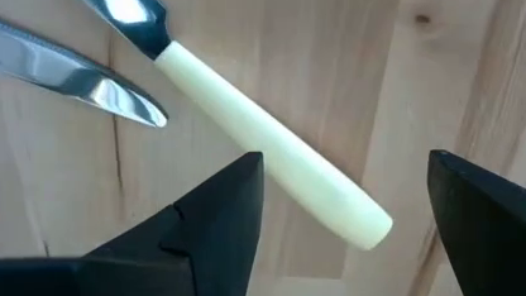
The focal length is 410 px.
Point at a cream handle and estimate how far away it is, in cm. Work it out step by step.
Position in the image: (310, 178)
Edge pixels: (160, 54), (381, 239)
Apparent size = √((381 - 160)² + (239 - 54)²) = 288 px
Real size ≈ 10.6 cm
Depth = focal length × real size / apparent size = 410 × 10.6 / 288 = 15.1 cm
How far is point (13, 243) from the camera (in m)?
0.172
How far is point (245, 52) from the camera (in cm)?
13.9
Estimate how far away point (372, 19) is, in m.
0.135
